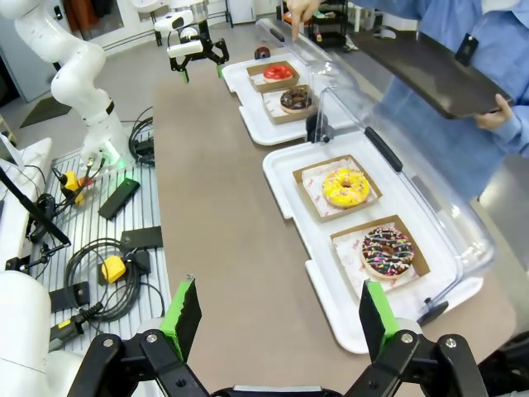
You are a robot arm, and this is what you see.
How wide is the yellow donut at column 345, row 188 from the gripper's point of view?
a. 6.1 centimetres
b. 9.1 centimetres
b
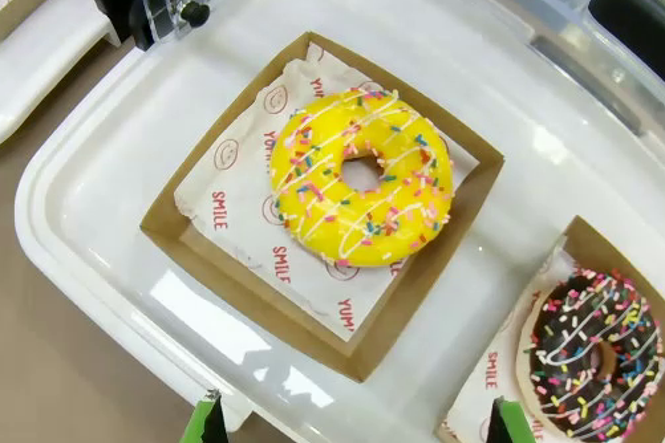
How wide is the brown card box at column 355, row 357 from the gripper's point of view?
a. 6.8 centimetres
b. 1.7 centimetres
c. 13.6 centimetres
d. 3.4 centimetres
c
